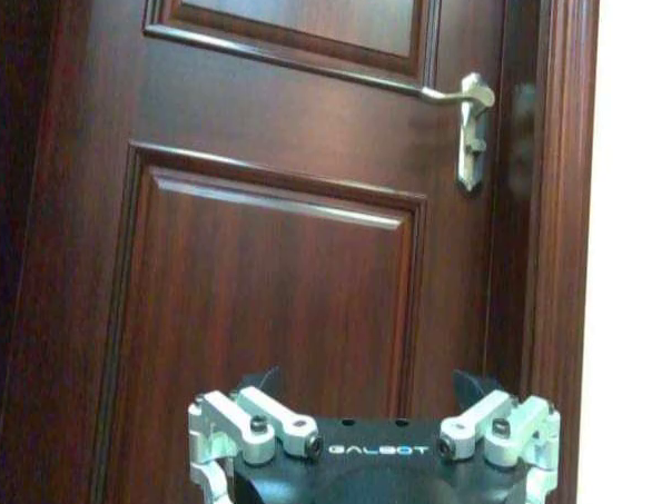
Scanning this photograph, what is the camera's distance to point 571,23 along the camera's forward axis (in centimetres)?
47.7

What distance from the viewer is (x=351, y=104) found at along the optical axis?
0.559m

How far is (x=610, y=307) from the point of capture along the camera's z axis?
47.7cm

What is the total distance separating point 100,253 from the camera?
50.9 cm

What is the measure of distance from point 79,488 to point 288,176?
429 millimetres

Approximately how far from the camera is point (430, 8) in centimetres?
58.1

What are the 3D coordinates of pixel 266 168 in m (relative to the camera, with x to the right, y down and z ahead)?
(-0.102, -0.093, 0.541)

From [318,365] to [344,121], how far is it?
0.920 ft

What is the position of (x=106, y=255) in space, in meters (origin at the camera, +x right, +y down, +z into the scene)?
(-0.318, 0.004, 0.510)

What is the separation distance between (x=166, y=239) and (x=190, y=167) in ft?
0.280

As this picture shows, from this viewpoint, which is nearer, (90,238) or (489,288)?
(90,238)

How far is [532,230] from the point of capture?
47.5 cm

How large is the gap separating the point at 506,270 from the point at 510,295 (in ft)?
0.098

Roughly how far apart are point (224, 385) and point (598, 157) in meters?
0.582

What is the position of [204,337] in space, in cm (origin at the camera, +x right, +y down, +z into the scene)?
(-18.7, 9.2, 52.1)

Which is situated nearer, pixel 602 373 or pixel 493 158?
pixel 602 373

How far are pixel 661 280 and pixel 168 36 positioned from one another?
75.4 cm

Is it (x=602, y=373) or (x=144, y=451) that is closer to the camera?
(x=602, y=373)

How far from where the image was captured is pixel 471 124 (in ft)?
1.847

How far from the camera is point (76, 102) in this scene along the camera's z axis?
51.6 cm

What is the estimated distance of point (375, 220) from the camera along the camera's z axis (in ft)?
1.820
